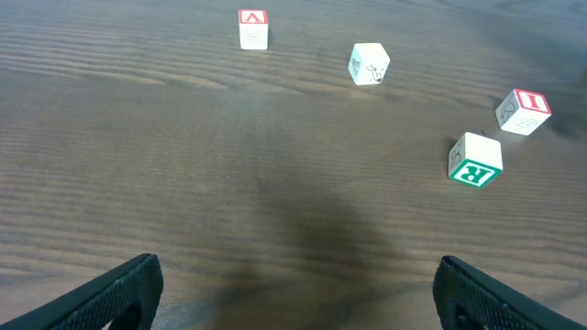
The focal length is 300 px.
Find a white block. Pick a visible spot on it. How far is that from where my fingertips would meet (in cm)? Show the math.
Where the fingertips would meet: at (292, 271), depth ≈ 9.5 cm
White block: at (370, 59), depth ≈ 29.6 cm
Forward = object depth - fingertip depth = 29.6 - 9.5 = 20.1 cm
Right of the fingertips ≈ 7.5 cm
Down from the fingertips ≈ -14.0 cm
Total distance = sqrt(forward^2 + right^2 + down^2) = sqrt(20.1^2 + 7.5^2 + (-14.0)^2) = 25.6 cm
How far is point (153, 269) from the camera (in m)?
0.09
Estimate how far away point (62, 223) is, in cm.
19.9
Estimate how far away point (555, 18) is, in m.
0.46
